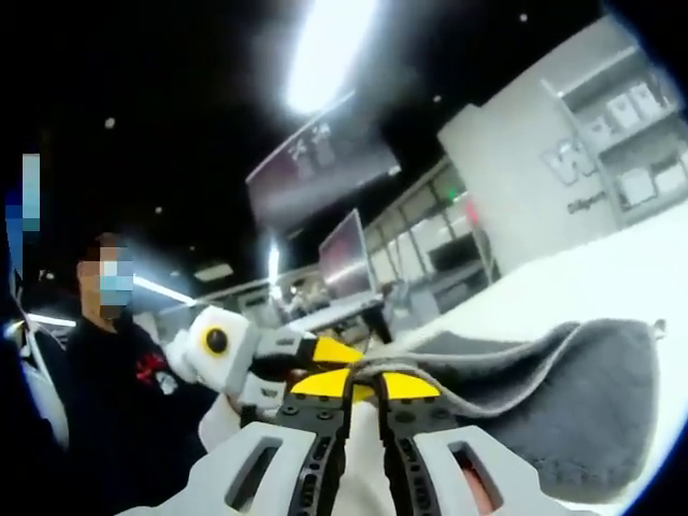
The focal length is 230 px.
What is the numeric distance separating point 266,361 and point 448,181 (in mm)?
4065

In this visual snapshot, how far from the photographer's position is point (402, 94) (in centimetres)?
201.4

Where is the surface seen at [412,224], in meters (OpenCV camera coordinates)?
(1.067, -0.893, 4.510)

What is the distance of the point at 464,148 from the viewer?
95.00 inches

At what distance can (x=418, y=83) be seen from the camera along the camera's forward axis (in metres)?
1.863

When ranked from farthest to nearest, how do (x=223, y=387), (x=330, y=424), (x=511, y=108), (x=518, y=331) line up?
(x=511, y=108), (x=518, y=331), (x=223, y=387), (x=330, y=424)

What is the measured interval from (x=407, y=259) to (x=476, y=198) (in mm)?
2469

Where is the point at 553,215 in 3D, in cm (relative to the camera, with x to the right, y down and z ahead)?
(213.4, -58.1, 180.2)

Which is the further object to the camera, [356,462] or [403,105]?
[403,105]

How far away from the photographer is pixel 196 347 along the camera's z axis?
0.501ft

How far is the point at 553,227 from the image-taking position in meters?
1.838

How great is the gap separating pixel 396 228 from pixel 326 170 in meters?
4.320

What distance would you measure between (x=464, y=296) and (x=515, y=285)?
184.1 cm

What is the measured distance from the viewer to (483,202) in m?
2.435

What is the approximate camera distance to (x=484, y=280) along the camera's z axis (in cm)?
251.2

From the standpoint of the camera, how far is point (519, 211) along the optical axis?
2109 millimetres

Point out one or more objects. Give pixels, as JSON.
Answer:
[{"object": "white tabletop", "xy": [602, 285]}]

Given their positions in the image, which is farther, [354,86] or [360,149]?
[354,86]
